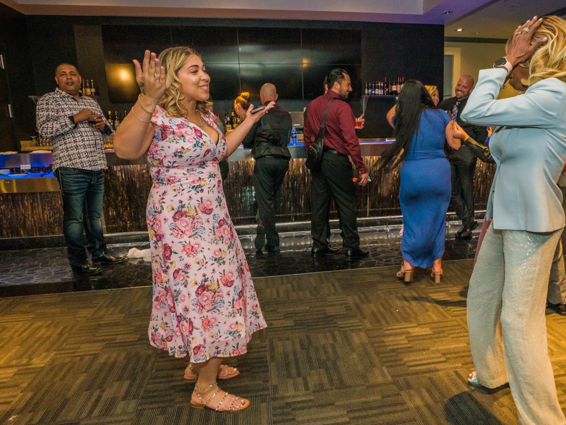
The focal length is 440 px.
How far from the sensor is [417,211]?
3323mm

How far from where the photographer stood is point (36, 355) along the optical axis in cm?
284

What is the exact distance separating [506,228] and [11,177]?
4947mm

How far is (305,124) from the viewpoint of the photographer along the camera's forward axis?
4.15 m

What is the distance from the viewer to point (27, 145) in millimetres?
6808

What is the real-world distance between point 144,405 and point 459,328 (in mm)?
1829

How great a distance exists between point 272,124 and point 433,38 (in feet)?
17.2

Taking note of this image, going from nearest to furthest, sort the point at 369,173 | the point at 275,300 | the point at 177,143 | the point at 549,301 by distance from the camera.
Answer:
the point at 177,143, the point at 549,301, the point at 275,300, the point at 369,173

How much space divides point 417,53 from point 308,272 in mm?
5822

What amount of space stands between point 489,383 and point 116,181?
432 cm

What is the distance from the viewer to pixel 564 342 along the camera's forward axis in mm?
2387

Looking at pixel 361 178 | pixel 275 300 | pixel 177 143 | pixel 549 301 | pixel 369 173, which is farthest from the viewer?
pixel 369 173

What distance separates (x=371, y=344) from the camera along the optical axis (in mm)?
2570

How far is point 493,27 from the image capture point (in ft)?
32.1

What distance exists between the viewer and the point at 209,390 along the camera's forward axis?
2.13 m

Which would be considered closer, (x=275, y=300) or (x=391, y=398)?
(x=391, y=398)

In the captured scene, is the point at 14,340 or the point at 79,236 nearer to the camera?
the point at 14,340

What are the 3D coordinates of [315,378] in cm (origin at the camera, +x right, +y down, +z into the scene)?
(18, 86, 228)

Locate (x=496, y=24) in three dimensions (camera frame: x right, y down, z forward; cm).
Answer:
(492, -432, 957)

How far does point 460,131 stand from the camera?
3.05 m

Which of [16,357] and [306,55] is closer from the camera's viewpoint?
[16,357]

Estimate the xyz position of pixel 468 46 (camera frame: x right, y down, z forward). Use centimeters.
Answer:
(495, -443, 1116)

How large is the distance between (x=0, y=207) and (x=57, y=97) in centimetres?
194
